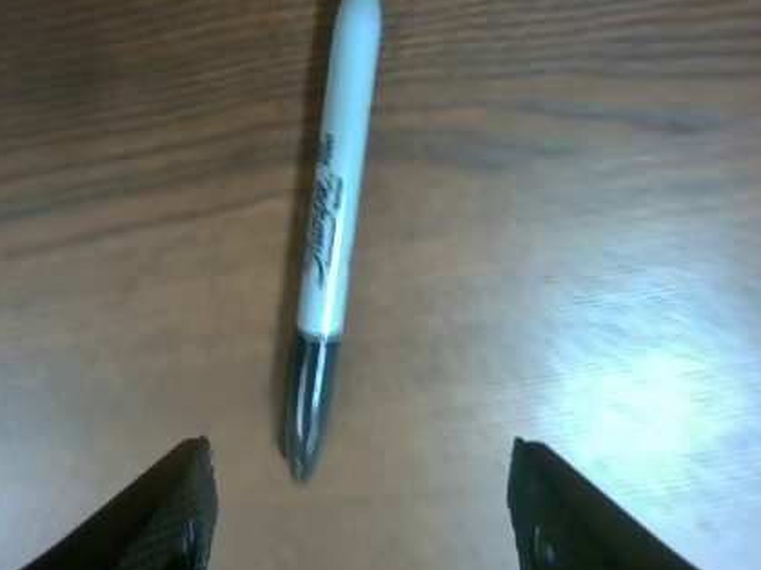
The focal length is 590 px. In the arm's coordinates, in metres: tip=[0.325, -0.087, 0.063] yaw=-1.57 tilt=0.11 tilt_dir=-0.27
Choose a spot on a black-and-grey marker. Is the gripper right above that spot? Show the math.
Black-and-grey marker: at (360, 15)
Going straight down, the gripper lands at: (358, 292)
Error right in the picture ≈ 0.001 m
Error up in the picture ≈ 0.073 m
Picture right, in the arm's axes = (cos(yaw), sin(yaw)) = (cos(-1.57), sin(-1.57)) = (0.001, -1.000)
Picture up, in the arm's axes = (-sin(yaw), cos(yaw)) = (1.000, 0.001)
Move = error right × picture right + error up × picture up = 0.001 × (0.001, -1.000) + 0.073 × (1.000, 0.001) = (0.073, -0.001) m
Target = tip + move = (0.325, -0.087) + (0.073, -0.001) = (0.398, -0.088) m
Length of the move = √(0.073² + (-0.001)²) = 0.073 m
Lined up (within 0.02 m)? 0.073 ≥ 0.02, so no
